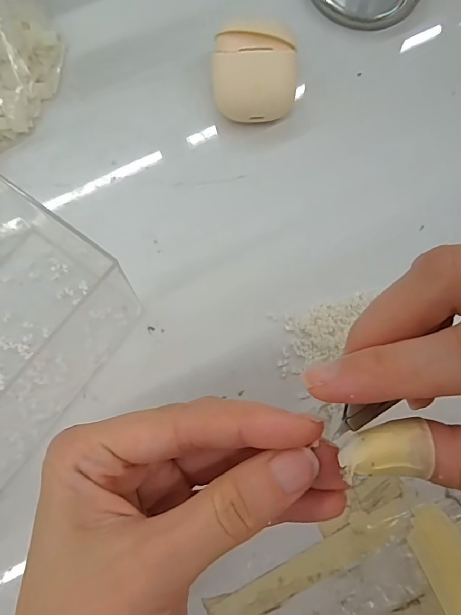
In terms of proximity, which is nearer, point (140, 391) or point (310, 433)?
point (310, 433)

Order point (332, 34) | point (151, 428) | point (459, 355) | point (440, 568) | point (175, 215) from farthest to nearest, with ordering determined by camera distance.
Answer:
point (332, 34) > point (175, 215) > point (440, 568) > point (151, 428) > point (459, 355)

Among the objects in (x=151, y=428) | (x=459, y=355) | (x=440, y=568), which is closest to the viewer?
(x=459, y=355)

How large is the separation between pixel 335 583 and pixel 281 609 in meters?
0.03

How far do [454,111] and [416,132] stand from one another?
2.8 centimetres

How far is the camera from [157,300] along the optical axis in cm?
23.0

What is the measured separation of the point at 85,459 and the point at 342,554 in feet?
0.48

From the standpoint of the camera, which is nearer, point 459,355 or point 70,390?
point 459,355

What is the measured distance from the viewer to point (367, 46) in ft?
0.90

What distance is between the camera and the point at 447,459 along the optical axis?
10.2 centimetres

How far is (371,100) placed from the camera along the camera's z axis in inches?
10.38

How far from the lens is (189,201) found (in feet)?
0.81

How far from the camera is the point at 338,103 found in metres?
0.26

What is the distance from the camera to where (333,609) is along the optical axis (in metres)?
0.19

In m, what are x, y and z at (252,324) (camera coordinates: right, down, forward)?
(0.012, 0.010, 0.229)

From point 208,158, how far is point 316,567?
0.23m

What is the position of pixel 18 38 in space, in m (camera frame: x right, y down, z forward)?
(-0.129, -0.162, 0.253)

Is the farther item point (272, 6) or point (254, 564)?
point (272, 6)

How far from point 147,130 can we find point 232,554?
25.2 centimetres

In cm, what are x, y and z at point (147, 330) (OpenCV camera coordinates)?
(-4.6, 1.3, 22.6)

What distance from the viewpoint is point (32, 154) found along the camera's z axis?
9.81 inches

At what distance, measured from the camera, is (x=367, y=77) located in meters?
0.27

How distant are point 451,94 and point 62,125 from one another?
0.25 metres
